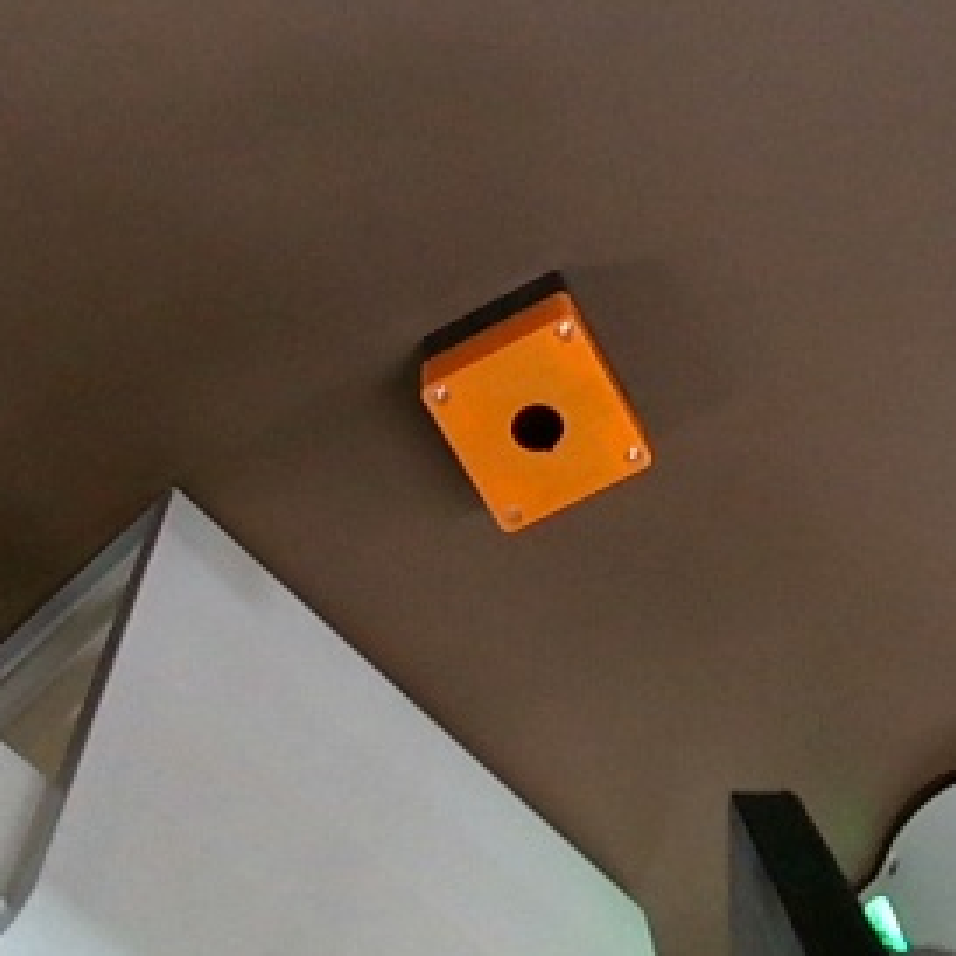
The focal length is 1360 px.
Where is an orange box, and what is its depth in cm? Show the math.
Location: (527, 400)
Edge pixels: (453, 448), (607, 365)
Span in pixels = sqrt((607 - 453)^2 + (448 - 365)^2) = 175 px
Physical span ≈ 7.4 cm
Distance from the camera = focal length * physical span / span in pixels = 1360 * 7.4 / 175 = 57.5 cm
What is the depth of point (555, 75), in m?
0.585
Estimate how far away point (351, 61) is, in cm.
58.4
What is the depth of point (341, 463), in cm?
65.2
